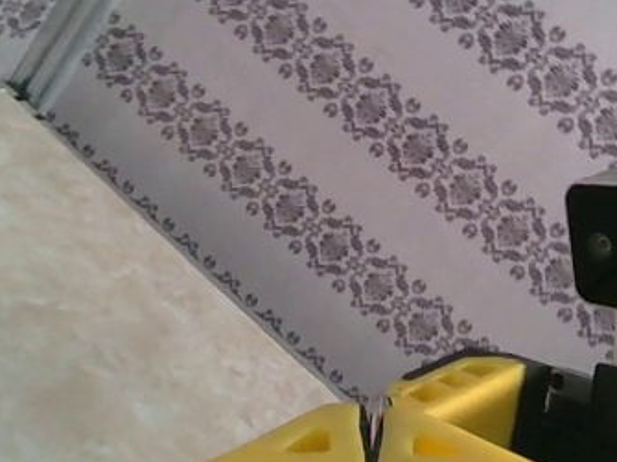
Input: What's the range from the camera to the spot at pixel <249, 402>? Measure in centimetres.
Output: ~58.3 centimetres
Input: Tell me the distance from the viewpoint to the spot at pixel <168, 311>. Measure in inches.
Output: ~24.0 inches
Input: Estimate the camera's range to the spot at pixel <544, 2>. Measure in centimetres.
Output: ~62.2 centimetres
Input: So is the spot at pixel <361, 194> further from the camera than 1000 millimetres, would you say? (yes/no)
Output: no
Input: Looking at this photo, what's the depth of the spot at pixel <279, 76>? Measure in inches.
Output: ~28.2 inches
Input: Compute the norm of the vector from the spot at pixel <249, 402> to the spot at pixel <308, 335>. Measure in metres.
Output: ~0.190 metres
